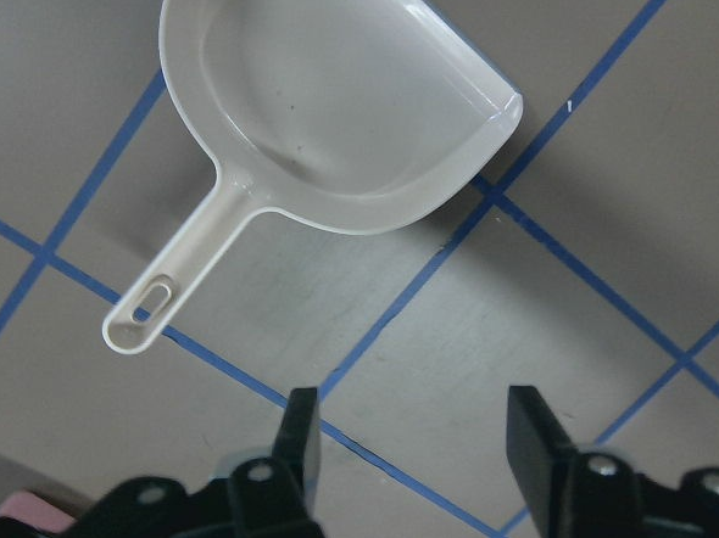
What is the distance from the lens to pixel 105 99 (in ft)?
1.292

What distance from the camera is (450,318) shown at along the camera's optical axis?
0.464 meters

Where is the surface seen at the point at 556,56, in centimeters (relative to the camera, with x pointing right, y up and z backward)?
(14.0, 15.1, -40.2)

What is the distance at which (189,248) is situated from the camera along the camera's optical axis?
36.4 cm

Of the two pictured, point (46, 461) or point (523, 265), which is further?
point (46, 461)

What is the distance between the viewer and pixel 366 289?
45.1 cm

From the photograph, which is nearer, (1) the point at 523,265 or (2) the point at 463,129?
(2) the point at 463,129

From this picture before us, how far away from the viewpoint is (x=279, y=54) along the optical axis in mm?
388

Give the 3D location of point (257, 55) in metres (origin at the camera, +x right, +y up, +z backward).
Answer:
(-0.069, 0.145, -0.388)

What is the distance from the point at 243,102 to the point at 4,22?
158 mm

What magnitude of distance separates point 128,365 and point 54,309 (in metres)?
0.070

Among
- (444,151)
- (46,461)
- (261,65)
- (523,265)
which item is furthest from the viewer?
(46,461)

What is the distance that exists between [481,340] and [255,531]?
40.7 cm

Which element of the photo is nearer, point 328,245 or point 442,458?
point 328,245

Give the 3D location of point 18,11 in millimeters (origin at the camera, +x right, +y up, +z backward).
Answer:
(-220, 167, -373)

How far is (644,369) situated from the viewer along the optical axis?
1.617ft

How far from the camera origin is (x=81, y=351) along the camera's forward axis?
45.2 cm

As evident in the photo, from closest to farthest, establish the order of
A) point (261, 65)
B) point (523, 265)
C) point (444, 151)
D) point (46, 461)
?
point (261, 65) < point (444, 151) < point (523, 265) < point (46, 461)

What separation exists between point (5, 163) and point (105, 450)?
0.798 feet

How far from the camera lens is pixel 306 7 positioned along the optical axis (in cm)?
37.9

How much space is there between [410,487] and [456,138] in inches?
12.34

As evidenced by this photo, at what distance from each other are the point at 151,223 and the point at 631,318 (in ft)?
1.291

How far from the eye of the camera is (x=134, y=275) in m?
0.436
